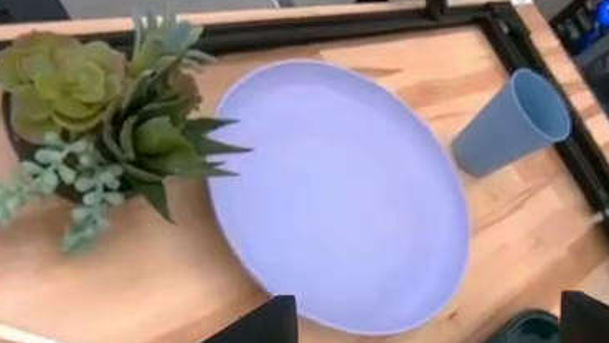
What is the distance between the camera and the surface at column 254, row 340 in millimeters? Digits only.
=> 82
What is the distance between the camera and the surface at column 230, row 299 in millimeters? Digits only.
=> 388
What is the distance between the camera and the surface at column 185, row 246 in millimeters? Digits only.
=> 392
What is the distance between the camera and the surface at column 415, row 259 in millimeters? Digits only.
=> 476
